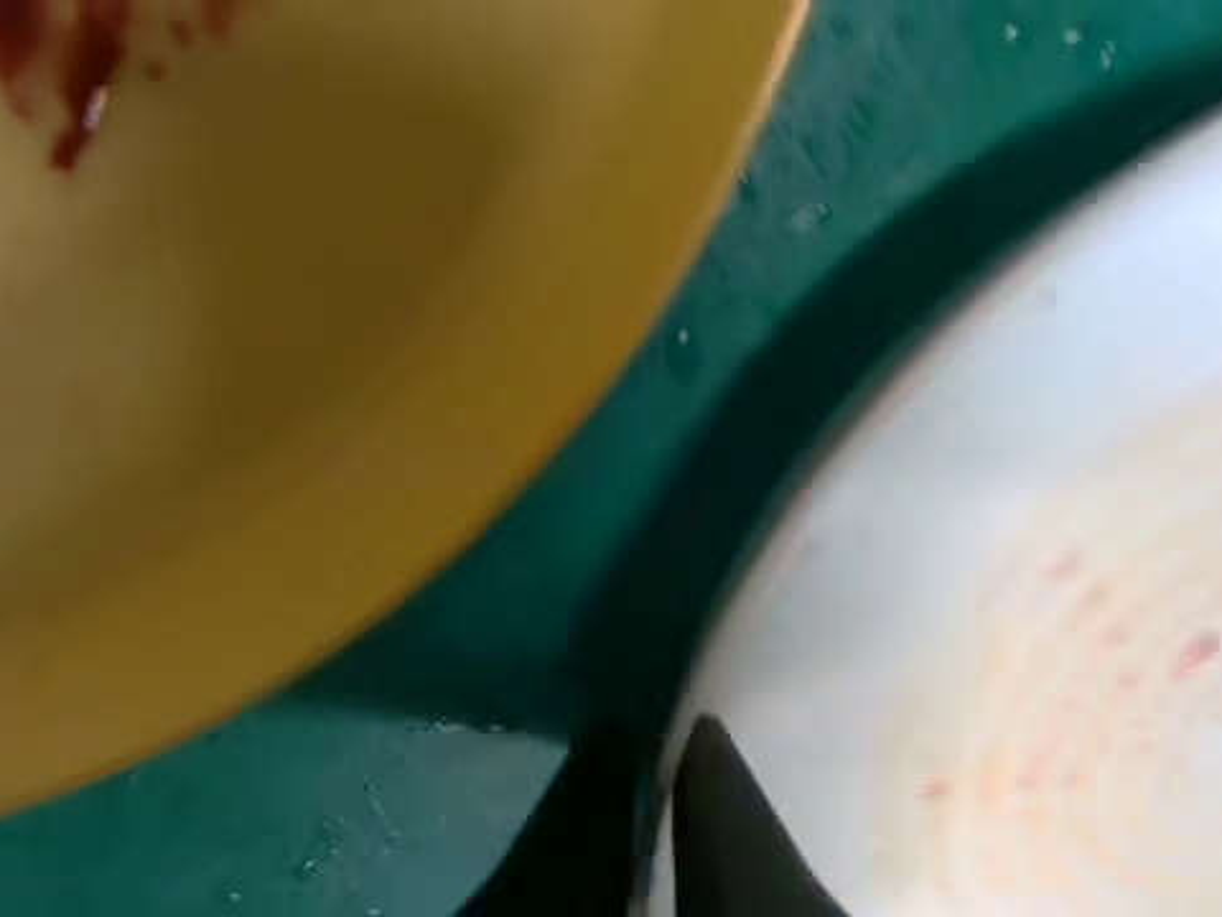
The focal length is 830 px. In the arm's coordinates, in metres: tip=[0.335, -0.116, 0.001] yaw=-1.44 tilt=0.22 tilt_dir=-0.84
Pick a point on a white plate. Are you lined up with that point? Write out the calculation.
White plate: at (1108, 513)
Where the gripper would land: (637, 721)
Gap right in the picture ≈ 0.060 m
Gap up in the picture ≈ 0.023 m
Picture right, in the arm's axes = (cos(yaw), sin(yaw)) = (cos(-1.44), sin(-1.44)) = (0.130, -0.991)
Picture up, in the arm's axes = (-sin(yaw), cos(yaw)) = (0.991, 0.130)
Move = gap right × picture right + gap up × picture up = 0.060 × (0.130, -0.991) + 0.023 × (0.991, 0.130) = (0.031, -0.056) m
Goal = tip + move = (0.335, -0.116) + (0.031, -0.056) = (0.366, -0.172) m
Length of the move = √(0.031² + (-0.056)²) = 0.064 m
Lined up (within 0.02 m)? 0.064 ≥ 0.02, so no
